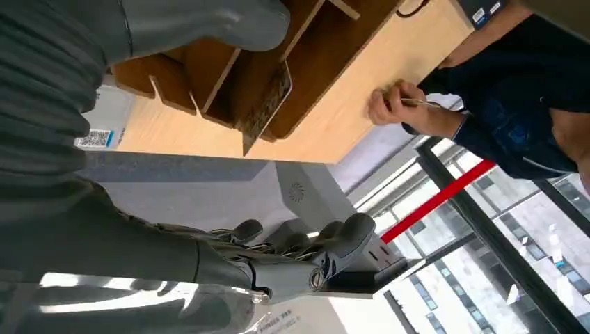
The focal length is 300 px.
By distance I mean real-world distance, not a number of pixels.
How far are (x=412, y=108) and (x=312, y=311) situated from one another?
12.360ft

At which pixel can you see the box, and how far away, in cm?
(209,62), 20.3 cm

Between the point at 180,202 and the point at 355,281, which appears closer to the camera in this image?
the point at 355,281

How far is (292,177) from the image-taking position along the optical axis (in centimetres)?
150.2

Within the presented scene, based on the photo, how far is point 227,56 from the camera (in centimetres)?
18.7

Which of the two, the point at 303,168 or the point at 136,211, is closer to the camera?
the point at 303,168

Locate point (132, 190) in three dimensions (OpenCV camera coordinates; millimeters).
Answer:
(-997, 128, 1833)

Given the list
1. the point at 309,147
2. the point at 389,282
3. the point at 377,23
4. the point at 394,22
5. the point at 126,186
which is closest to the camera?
the point at 377,23

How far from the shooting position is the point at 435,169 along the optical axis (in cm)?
379.7

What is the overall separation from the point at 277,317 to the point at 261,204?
212.7cm

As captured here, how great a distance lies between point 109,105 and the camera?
0.889ft

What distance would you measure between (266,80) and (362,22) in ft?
0.23

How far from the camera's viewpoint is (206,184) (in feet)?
7.21

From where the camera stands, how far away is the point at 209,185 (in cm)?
223.8

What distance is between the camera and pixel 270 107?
18.1cm

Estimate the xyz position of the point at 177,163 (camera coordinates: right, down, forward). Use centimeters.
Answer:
(-71.8, -3.8, 183.4)

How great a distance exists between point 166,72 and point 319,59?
112 mm

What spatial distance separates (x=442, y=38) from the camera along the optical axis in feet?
1.65
